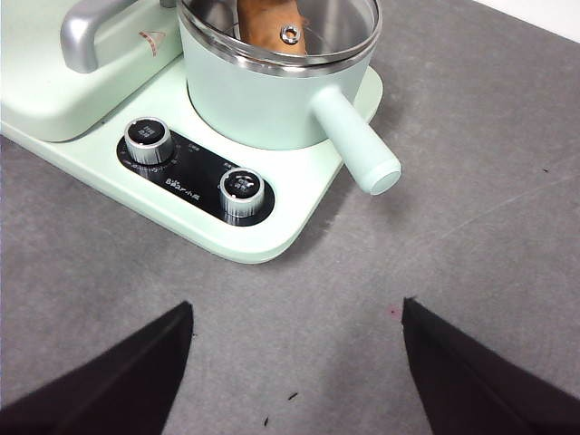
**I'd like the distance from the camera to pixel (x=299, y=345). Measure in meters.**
0.319 meters.

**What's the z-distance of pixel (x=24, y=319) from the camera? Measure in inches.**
11.9 inches.

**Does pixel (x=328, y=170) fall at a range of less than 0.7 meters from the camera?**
Yes.

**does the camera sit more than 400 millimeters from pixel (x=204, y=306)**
No.

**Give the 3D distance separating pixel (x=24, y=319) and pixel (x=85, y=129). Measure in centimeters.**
15.1 centimeters.

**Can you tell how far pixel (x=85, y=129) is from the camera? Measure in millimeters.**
326 millimeters.

